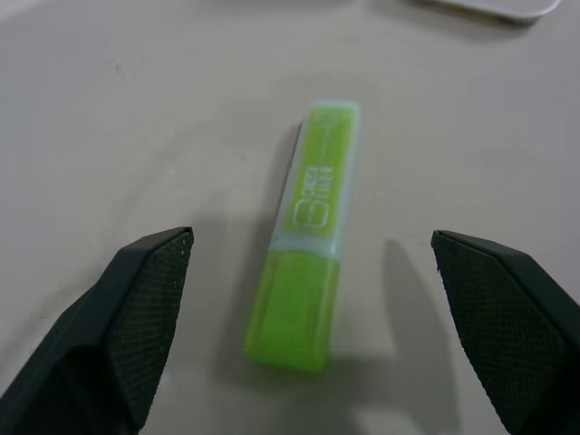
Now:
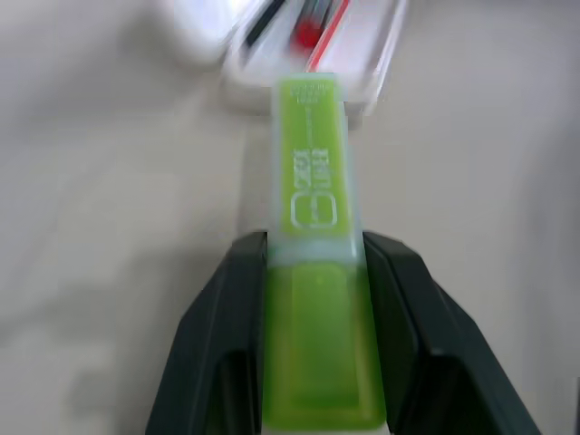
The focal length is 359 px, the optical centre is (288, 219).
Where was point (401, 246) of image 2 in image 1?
on the gripper
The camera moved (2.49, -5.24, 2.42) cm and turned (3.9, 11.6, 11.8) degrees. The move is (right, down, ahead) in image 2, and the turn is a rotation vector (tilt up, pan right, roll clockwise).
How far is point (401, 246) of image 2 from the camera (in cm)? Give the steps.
Same point in image 1: it moves with the camera, so can't triangulate
Depth ≈ 8.5 cm
